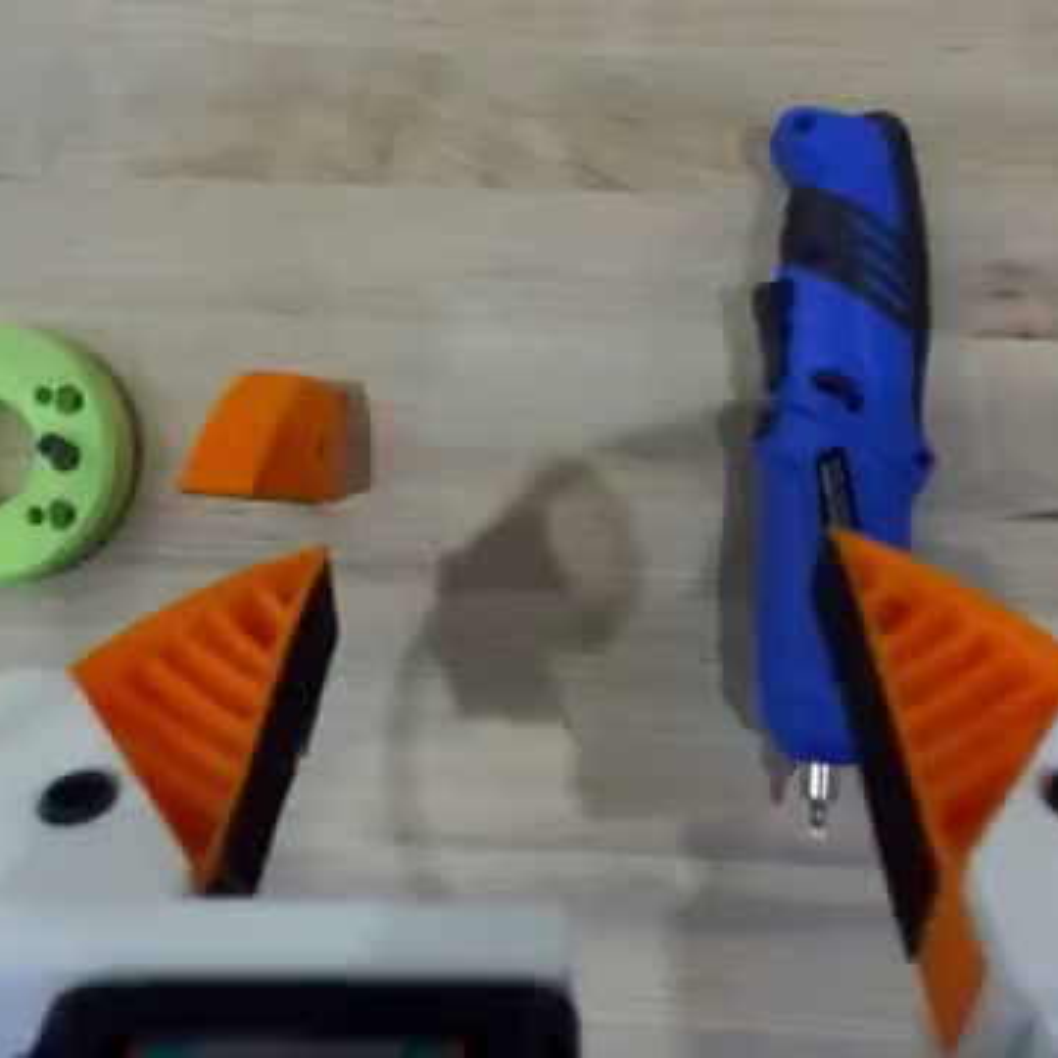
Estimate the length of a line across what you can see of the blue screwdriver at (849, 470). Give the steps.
True span ≈ 5.5 cm
Edges: (753, 470), (930, 470)
Span in the image = 930 - 753 = 177 px
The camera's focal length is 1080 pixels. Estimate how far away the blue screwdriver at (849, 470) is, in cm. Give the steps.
Distance = focal length * true span / span in the image = 1080 * 5.5 / 177 = 33.6 cm
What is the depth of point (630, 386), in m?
0.370
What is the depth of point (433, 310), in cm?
37.3
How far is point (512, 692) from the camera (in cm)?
37.1
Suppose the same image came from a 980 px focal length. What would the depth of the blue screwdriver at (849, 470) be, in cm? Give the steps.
Distance = focal length * true span / span in the image = 980 * 5.5 / 177 = 30.5 cm
